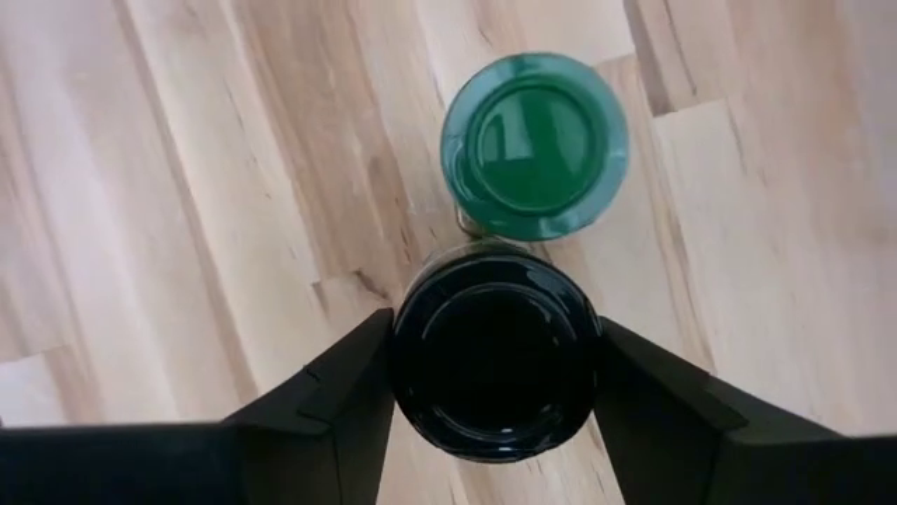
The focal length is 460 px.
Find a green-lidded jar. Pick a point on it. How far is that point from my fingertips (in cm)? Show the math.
Where the fingertips would meet: at (494, 332), depth ≈ 10.9 cm
Green-lidded jar: at (534, 149), depth ≈ 10.8 cm
Ahead = object depth - fingertip depth = 10.8 - 10.9 = -0.1 cm
Right of the fingertips ≈ 0.9 cm
Down from the fingertips ≈ -4.4 cm
Total distance = √(ahead² + right² + down²) = √((-0.1)² + 0.9² + (-4.4)²) = 4.5 cm
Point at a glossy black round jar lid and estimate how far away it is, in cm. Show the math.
Location: (496, 327)
Edge pixels: (493, 248), (493, 460)
Size in the image = 460 - 248 = 212 px
Actual size ≈ 4.4 cm
Depth = focal length × actual size / size in the image = 460 × 4.4 / 212 = 9.5 cm
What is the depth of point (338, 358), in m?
0.079
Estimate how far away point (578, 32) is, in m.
0.207
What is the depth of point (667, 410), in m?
0.070
